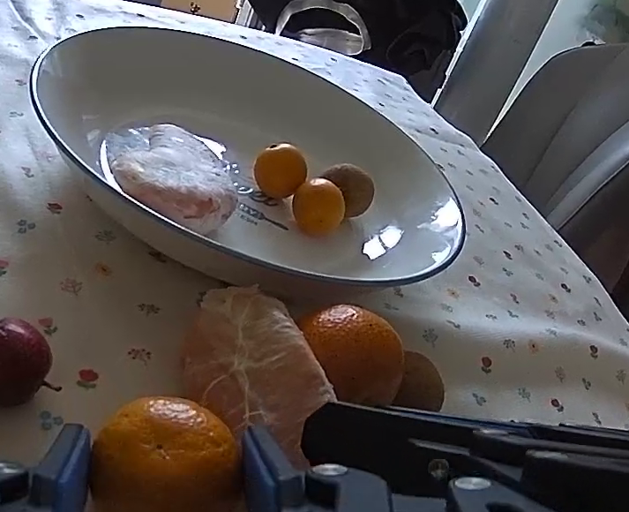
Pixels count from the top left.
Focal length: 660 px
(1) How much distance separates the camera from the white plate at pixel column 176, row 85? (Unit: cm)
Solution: 34 cm from the camera.
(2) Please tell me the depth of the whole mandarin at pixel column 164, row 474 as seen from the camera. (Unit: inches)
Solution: The depth is 5 in.
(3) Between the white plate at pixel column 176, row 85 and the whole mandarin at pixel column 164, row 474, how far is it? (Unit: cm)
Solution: Straight line: 25 cm.
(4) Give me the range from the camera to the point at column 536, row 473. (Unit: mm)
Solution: Maybe 101 mm.
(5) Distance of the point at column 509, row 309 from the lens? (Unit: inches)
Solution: Somewhere near 13 in.
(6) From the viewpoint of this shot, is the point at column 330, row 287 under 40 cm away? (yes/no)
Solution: yes
